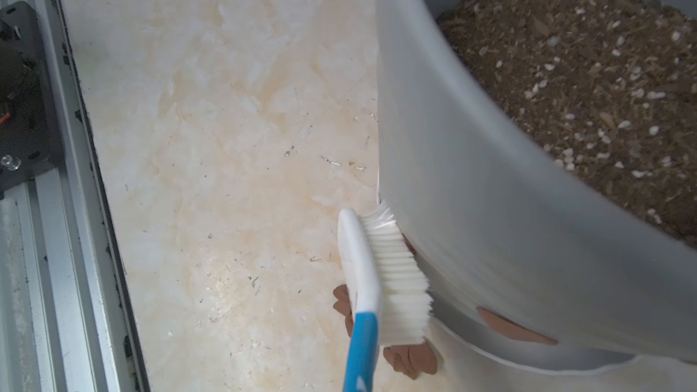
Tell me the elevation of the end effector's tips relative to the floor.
115 millimetres
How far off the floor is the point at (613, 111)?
97 millimetres
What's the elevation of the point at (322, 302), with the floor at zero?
0 millimetres
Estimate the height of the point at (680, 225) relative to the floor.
97 millimetres
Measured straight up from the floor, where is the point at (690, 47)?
98 millimetres
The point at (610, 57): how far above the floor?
98 millimetres
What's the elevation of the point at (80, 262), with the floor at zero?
0 millimetres
